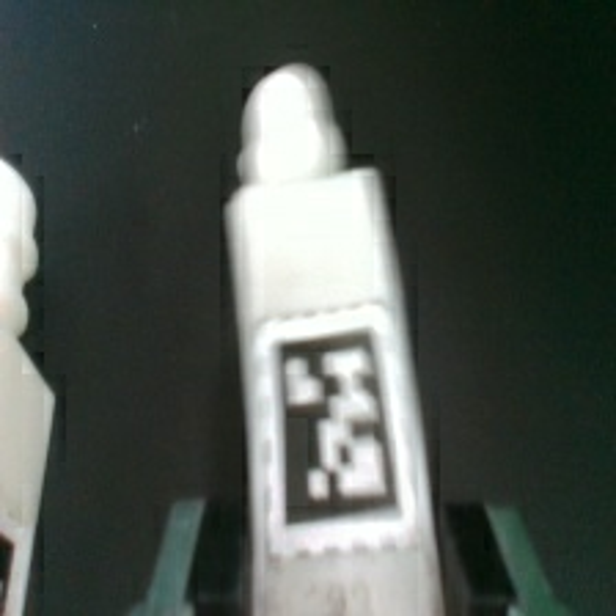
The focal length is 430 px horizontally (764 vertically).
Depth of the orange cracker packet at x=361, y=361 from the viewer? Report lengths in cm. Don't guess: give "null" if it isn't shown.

null

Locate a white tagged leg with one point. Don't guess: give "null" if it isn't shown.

x=317, y=303

